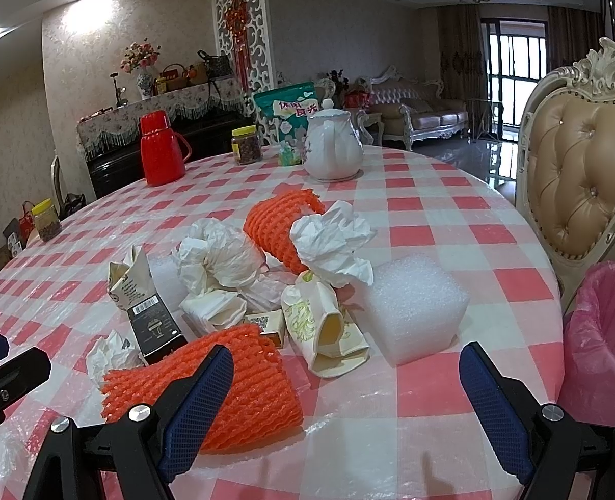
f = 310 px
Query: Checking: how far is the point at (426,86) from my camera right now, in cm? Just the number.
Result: 477.1
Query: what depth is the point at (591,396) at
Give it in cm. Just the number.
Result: 14.6
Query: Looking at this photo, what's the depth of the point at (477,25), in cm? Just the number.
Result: 371.2
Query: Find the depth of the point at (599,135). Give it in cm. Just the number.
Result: 37.5
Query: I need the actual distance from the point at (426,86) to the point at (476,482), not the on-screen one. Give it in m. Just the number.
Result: 5.905
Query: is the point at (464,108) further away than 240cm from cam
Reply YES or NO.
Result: YES.
